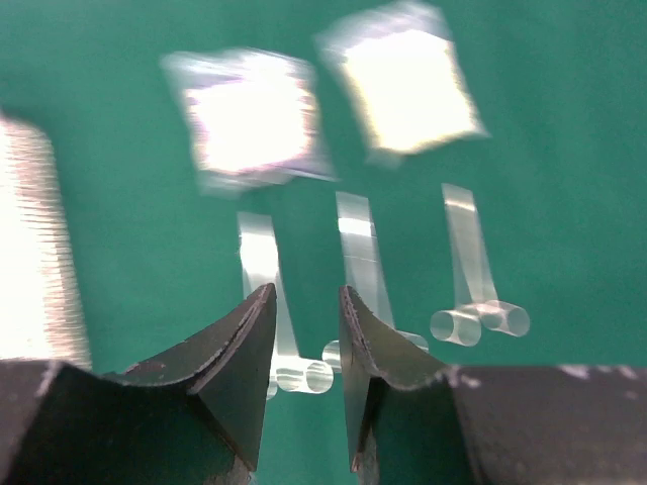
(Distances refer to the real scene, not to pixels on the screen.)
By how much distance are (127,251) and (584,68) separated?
435 millimetres

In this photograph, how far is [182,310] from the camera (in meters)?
0.340

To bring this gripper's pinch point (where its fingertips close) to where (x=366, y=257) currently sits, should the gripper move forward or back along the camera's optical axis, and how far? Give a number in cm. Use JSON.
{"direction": "forward", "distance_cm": 19.9}

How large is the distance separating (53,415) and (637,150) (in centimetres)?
46.4

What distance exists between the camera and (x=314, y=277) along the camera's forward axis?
0.346 m

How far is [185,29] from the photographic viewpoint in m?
0.332

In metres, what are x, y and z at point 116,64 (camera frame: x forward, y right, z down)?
(0.330, -0.172, -0.153)

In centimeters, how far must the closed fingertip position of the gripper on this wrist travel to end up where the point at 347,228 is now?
20.2

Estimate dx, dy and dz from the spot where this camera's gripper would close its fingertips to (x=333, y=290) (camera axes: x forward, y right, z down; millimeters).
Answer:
(198, 15, 21)

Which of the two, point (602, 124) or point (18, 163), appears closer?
point (18, 163)

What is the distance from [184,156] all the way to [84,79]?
0.104m

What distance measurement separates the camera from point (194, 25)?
333 millimetres

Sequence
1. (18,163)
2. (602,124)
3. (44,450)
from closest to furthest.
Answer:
(44,450) < (18,163) < (602,124)

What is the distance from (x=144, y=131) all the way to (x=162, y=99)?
3.1 cm

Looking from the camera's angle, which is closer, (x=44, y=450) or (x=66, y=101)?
(x=44, y=450)

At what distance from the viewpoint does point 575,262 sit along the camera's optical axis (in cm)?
36.0

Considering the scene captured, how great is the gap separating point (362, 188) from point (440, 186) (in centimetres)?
6.9

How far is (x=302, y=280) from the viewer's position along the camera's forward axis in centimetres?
34.6

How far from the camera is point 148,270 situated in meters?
0.337

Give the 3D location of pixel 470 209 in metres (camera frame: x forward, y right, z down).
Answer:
(0.353, 0.133, -0.033)

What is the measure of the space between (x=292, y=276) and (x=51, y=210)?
0.687ft

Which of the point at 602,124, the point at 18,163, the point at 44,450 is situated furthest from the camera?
the point at 602,124

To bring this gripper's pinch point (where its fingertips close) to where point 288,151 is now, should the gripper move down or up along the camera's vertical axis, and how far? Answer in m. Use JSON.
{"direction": "up", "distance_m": 0.098}

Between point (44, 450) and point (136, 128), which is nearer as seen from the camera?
point (44, 450)

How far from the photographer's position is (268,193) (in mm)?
341

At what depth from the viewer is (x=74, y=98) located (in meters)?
0.329

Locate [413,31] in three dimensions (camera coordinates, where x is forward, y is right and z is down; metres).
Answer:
(0.338, 0.079, -0.184)
